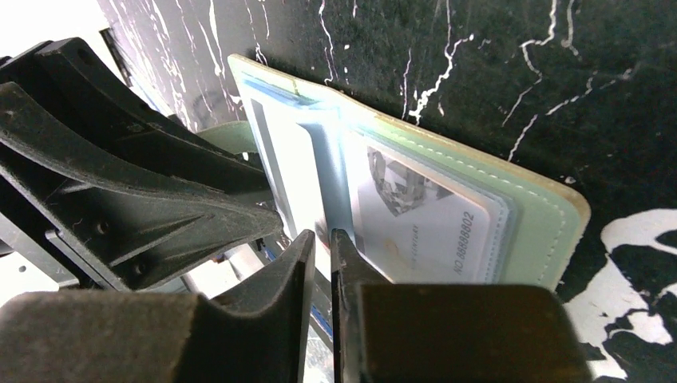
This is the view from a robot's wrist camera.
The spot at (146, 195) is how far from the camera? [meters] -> about 0.141 meters
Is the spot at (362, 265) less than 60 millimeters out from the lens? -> no
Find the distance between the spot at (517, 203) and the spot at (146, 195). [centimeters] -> about 13.5 centimeters
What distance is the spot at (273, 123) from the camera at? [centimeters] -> about 14.9 centimeters
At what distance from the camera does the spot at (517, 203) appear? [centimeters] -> about 7.7 centimeters
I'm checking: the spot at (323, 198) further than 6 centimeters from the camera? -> yes
